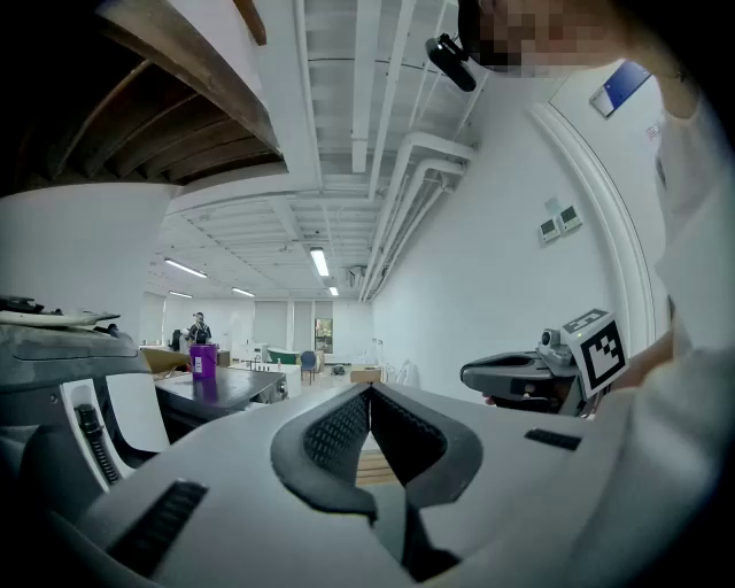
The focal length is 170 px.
For this image, determine the depth of the point at (361, 182). Give it in feet. Return JSON.
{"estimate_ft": 5}
For this image, determine the depth of the point at (308, 370). Give it in feet. Return JSON.
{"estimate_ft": 14}
For this image, determine the depth of the point at (377, 202). Give it in feet. Return JSON.
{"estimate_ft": 6}
For this image, determine the depth of the point at (320, 195). Give it in feet. Return JSON.
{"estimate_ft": 5}
